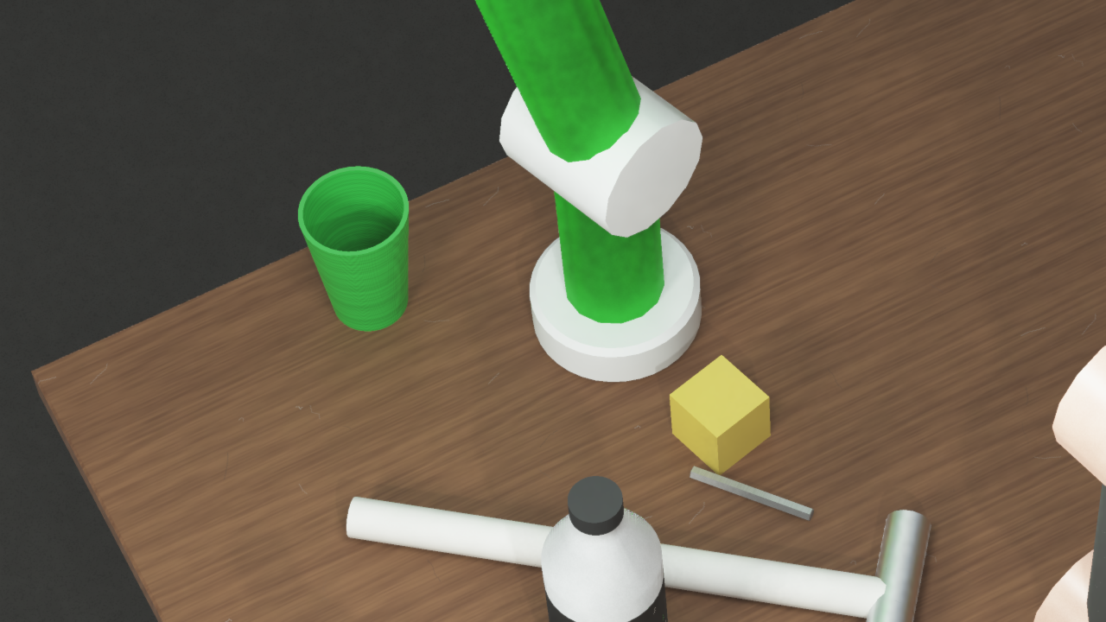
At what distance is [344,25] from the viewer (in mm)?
3358

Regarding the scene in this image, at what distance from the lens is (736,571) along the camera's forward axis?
2053mm

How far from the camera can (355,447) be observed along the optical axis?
7.063 ft

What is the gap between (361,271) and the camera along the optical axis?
2.137 meters

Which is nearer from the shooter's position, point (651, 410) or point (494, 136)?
point (651, 410)

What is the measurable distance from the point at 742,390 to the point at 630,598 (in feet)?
0.756

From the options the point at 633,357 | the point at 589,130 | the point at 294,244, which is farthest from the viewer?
the point at 294,244

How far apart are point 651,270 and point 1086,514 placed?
30.0cm

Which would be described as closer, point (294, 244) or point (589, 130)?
point (589, 130)

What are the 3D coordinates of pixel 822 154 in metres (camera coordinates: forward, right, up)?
(2.259, 0.174, 0.101)

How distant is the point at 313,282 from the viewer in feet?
7.308

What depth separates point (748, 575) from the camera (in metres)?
2.052

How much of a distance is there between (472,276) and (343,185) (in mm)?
112

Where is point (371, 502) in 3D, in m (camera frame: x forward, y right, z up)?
(2.100, -0.109, -0.115)

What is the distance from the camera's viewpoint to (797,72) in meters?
2.299

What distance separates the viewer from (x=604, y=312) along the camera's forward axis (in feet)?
7.026

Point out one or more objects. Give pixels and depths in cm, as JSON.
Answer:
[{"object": "bottle", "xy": [602, 561], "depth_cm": 190.3}]

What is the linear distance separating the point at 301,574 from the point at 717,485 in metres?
0.257
